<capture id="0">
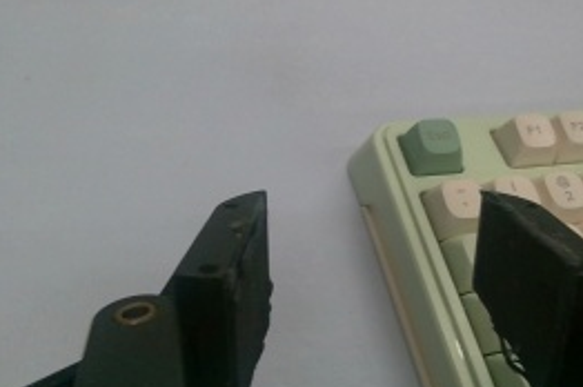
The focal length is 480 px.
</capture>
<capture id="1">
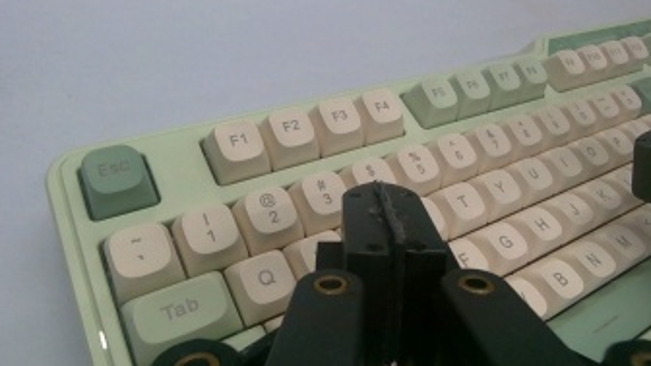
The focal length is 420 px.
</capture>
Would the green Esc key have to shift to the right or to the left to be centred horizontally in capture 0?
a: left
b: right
a: left
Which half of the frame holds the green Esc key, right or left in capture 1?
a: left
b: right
a: left
